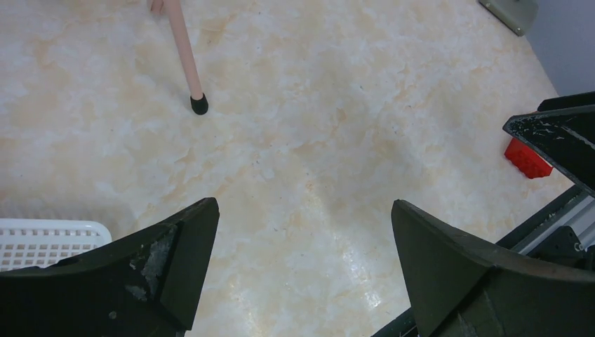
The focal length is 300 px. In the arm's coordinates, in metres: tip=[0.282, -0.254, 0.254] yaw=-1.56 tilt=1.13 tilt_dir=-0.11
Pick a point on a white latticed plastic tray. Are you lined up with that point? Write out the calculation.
White latticed plastic tray: pixel (38, 241)
Going straight down, the gripper lands at: (252, 229)
Error right in the image ≈ -0.218 m
Error up in the image ≈ -0.018 m
Image right, in the arm's axes = (cos(yaw), sin(yaw)) = (cos(-1.56), sin(-1.56)) = (0.011, -1.000)
Image up, in the arm's axes = (-sin(yaw), cos(yaw)) = (1.000, 0.011)
Move = error right × image right + error up × image up = -0.218 × (0.011, -1.000) + (-0.018) × (1.000, 0.011) = (-0.020, 0.218) m
Target = tip + move = (0.282, -0.254) + (-0.020, 0.218) = (0.262, -0.036) m
Distance to move = √((-0.020)² + 0.218²) = 0.219 m
Lined up (within 0.02 m)? 0.219 ≥ 0.02, so no
